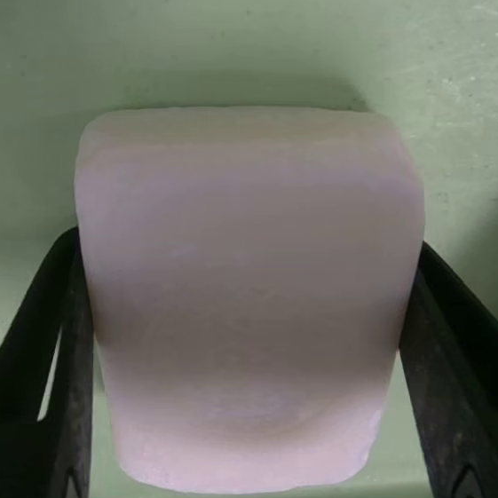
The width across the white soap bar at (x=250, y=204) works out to 6.1cm.
